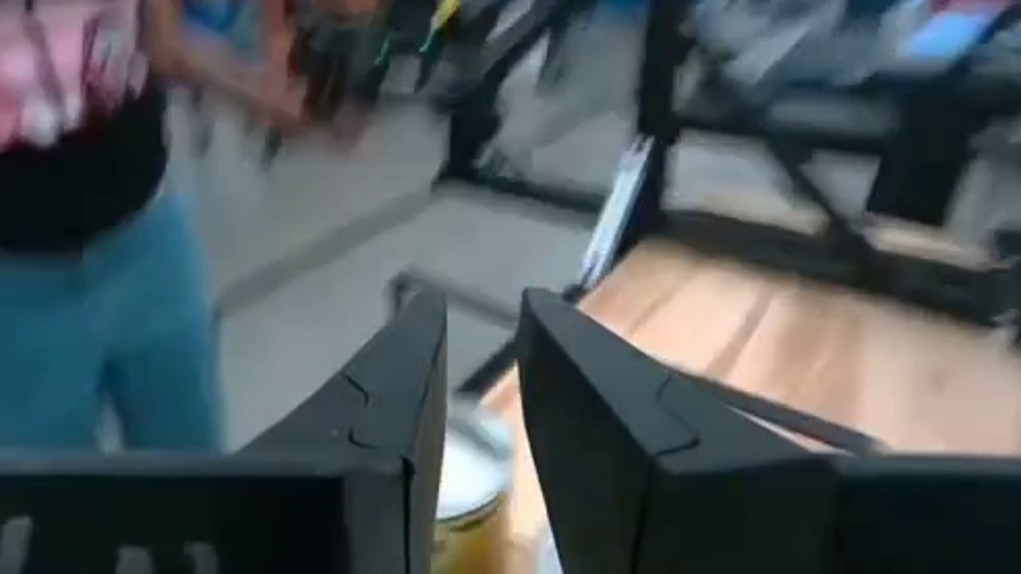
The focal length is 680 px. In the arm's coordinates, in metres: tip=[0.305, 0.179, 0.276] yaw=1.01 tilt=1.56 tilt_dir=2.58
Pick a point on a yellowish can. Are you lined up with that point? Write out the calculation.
Yellowish can: pixel (464, 502)
Going straight down, the gripper lands: below the picture
Error right in the picture ≈ 0.001 m
Error up in the picture ≈ 0.095 m
Picture right, in the arm's axes = (cos(yaw), sin(yaw)) = (cos(1.01), sin(1.01)) = (0.532, 0.847)
Picture up, in the arm's axes = (-sin(yaw), cos(yaw)) = (-0.847, 0.532)
Move = error right × picture right + error up × picture up = 0.001 × (0.532, 0.847) + 0.095 × (-0.847, 0.532) = (-0.080, 0.051) m
New position = tip + move = (0.305, 0.179) + (-0.080, 0.051) = (0.225, 0.230) m
Length of the move = √((-0.080)² + 0.051²) = 0.095 m
Lined up (within 0.02 m)? 0.095 ≥ 0.02, so no
